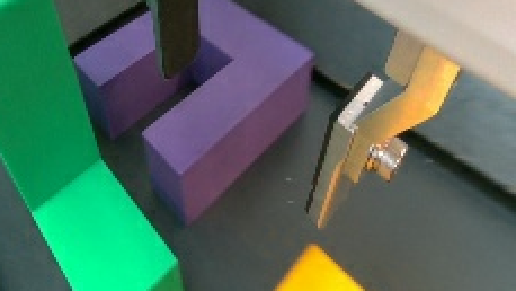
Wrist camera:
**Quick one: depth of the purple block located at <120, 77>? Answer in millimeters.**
~199 mm

